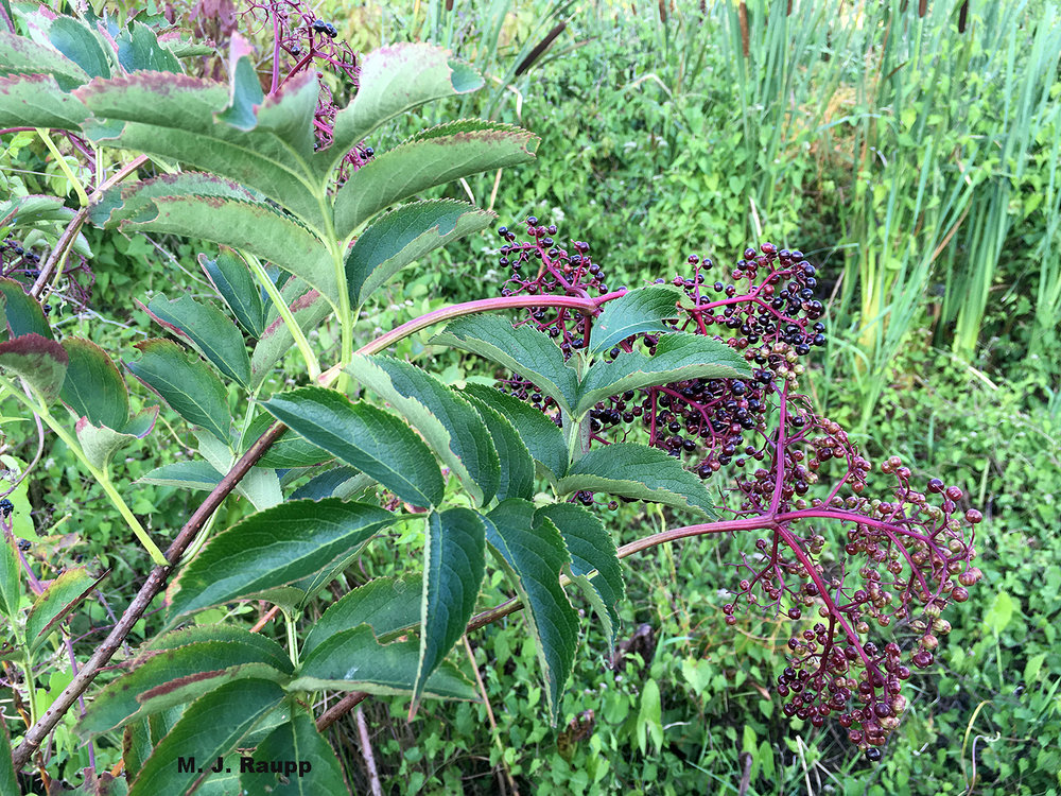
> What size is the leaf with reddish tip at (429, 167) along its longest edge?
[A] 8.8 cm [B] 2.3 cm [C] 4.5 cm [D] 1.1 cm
A
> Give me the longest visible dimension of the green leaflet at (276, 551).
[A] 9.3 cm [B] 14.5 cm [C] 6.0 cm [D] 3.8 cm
A
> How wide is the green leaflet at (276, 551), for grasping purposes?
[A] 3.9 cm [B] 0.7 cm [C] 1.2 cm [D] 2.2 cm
A
